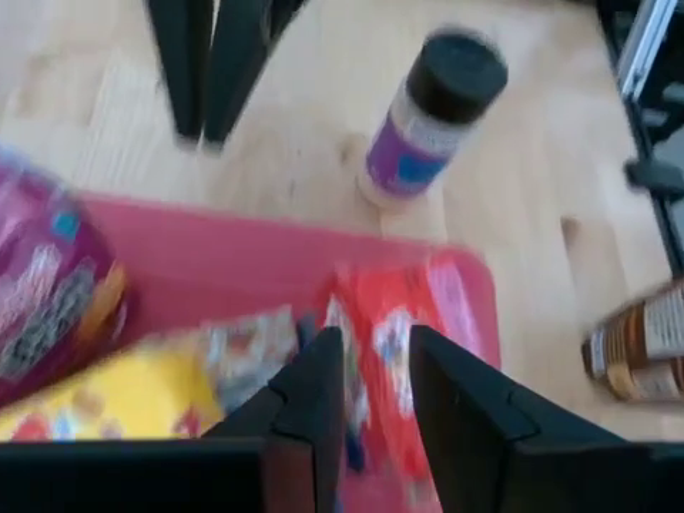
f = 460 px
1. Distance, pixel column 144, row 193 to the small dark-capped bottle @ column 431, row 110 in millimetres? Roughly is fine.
171
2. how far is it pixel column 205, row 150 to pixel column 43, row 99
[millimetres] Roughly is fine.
103
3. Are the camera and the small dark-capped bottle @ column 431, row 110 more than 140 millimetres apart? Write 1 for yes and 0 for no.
1
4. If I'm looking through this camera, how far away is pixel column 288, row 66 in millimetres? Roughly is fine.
338
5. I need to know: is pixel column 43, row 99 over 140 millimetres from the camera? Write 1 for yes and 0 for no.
1
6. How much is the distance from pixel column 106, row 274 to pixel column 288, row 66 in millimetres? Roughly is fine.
225
